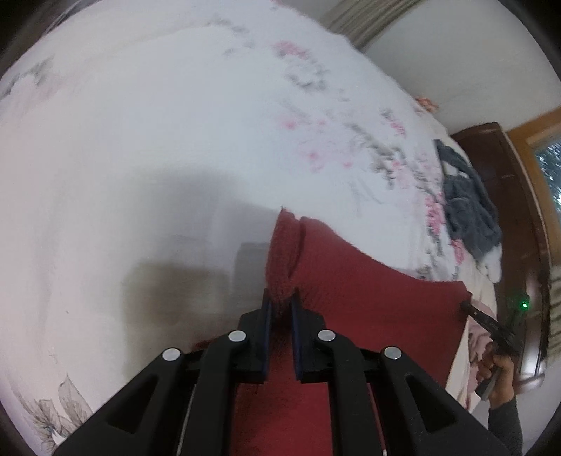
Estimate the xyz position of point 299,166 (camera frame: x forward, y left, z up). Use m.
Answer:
(0.296, -0.028, 0.103)

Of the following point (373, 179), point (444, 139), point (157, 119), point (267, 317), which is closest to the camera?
point (267, 317)

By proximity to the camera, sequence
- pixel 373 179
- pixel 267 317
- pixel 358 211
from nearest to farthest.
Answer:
1. pixel 267 317
2. pixel 358 211
3. pixel 373 179

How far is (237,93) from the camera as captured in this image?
0.878 ft

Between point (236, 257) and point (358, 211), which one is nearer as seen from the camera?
point (236, 257)

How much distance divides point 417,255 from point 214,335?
429 mm

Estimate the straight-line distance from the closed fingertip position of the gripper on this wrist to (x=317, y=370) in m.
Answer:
0.070

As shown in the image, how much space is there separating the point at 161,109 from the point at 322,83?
0.401 meters

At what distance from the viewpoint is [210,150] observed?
219mm

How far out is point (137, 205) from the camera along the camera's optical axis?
0.523ft

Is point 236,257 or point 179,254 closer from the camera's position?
point 179,254

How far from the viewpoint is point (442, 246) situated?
484 millimetres

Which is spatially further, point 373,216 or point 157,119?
point 373,216

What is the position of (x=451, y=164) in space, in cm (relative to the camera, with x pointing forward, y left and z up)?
(69.6, -77.5, 33.1)

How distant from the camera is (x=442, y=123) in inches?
48.46

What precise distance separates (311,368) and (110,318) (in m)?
0.157

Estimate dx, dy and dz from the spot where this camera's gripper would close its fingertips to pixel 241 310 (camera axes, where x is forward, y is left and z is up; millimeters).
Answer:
(57, 36, -32)

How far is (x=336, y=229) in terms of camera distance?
0.296 m

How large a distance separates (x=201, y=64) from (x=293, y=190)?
264 millimetres

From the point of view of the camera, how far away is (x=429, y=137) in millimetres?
756

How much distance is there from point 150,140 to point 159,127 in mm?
21

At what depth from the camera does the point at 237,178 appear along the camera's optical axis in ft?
0.756

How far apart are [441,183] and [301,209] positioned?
0.726 metres

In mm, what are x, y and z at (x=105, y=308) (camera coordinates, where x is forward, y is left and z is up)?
(120, 139, -56)

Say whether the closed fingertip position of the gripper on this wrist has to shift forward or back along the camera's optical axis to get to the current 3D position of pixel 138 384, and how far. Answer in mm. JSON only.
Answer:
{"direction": "back", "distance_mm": 87}

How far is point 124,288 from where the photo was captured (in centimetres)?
13.5

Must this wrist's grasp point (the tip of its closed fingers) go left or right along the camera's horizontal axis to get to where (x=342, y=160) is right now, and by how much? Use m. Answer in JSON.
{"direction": "right", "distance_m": 0.113}
